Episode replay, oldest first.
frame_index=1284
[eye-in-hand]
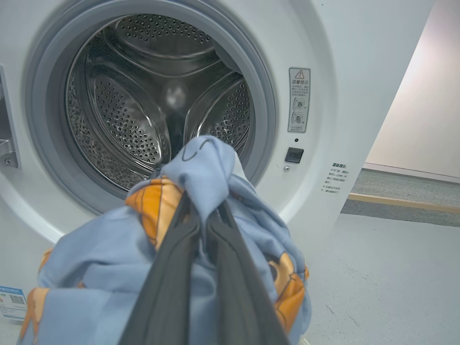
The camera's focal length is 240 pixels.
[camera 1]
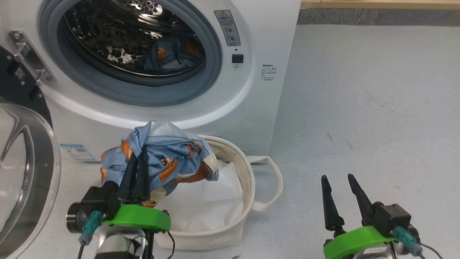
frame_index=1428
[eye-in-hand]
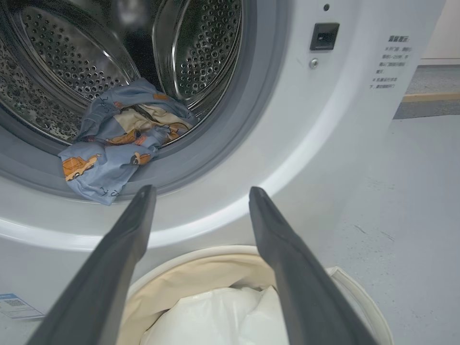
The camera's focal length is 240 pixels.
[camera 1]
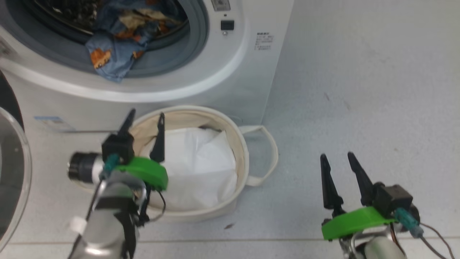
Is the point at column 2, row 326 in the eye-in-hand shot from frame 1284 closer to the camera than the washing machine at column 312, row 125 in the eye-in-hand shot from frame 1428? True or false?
false

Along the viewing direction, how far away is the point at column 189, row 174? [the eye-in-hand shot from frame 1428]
approximately 11.1 inches

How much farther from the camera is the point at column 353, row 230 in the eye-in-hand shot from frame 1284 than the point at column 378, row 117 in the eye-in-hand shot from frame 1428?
33.4 inches

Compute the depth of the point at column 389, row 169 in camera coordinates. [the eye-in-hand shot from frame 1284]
approximately 61.4 inches

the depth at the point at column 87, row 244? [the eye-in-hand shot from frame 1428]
approximately 12.3 inches

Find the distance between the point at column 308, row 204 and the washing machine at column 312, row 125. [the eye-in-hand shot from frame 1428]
approximately 4.9 inches

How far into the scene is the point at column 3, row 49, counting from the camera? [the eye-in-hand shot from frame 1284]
approximately 9.6 inches

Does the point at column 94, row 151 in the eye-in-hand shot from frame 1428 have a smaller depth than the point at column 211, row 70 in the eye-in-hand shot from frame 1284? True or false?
true

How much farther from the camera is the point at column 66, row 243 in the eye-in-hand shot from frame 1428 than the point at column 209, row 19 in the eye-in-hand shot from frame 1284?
2.0 inches

